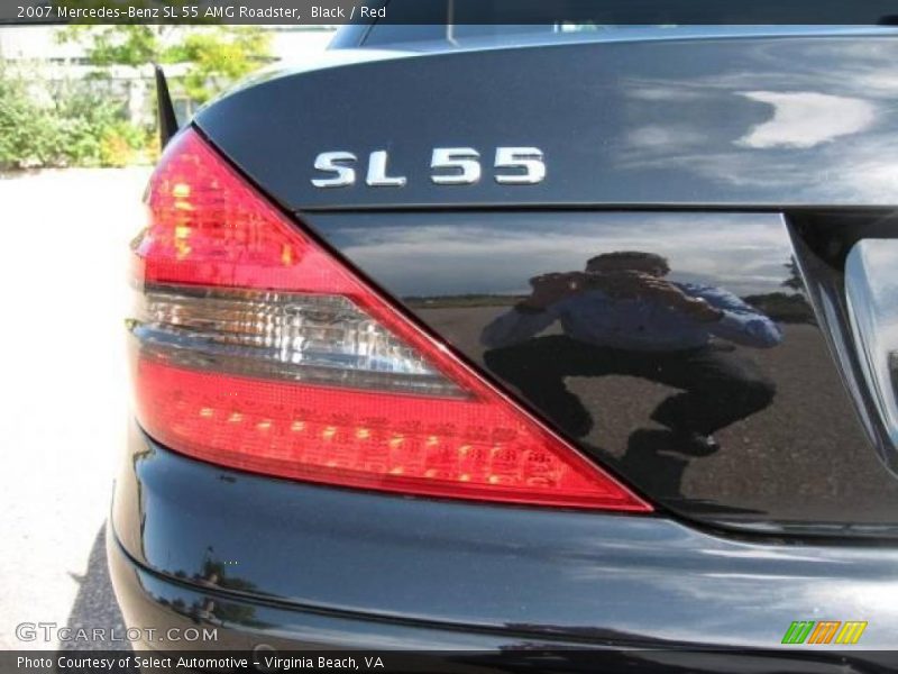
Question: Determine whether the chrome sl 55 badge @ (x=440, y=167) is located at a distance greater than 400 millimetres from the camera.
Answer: yes

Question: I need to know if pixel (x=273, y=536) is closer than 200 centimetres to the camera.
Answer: yes

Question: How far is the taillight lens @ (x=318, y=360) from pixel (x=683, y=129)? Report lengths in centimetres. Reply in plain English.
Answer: The real-world distance between the taillight lens @ (x=318, y=360) and pixel (x=683, y=129) is approximately 32.7 centimetres.

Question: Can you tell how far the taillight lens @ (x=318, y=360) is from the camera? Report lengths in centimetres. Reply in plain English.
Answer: In this image, the depth of the taillight lens @ (x=318, y=360) is roughly 99.8 centimetres.

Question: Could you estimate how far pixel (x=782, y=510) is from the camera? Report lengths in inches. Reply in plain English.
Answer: Pixel (x=782, y=510) appears at a camera distance of 38.6 inches.

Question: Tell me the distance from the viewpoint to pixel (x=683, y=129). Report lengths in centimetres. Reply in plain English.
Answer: Measured from the camera, pixel (x=683, y=129) is 96.0 centimetres away.

